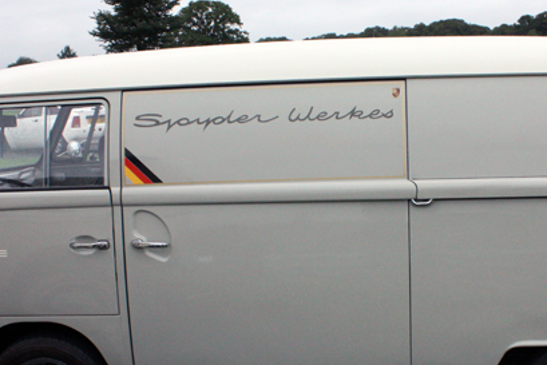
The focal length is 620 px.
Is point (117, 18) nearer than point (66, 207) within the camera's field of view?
No

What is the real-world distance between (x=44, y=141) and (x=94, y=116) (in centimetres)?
32

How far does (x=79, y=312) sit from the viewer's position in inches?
136

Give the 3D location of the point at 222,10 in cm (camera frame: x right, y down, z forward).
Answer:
(-557, -1937, 7222)

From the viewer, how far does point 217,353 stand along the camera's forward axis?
3352 mm

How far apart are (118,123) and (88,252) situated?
2.32ft

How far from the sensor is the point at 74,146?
138 inches

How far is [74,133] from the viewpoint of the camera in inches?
139

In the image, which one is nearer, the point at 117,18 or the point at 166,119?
the point at 166,119

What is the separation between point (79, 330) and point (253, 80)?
1663 millimetres

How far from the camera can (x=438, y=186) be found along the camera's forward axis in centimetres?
308

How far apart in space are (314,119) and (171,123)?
760mm

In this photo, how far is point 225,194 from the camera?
3257mm

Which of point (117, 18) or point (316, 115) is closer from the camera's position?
point (316, 115)

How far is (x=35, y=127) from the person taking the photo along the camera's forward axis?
3.57m

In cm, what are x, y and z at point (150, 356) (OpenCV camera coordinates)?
(-67, 96, 342)

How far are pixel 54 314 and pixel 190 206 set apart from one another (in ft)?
3.26

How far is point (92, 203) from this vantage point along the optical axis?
11.2ft

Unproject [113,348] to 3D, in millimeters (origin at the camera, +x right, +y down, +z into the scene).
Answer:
(-881, 917, 3455)

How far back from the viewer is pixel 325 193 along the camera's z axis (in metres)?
3.16

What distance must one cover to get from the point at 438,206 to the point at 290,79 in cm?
101
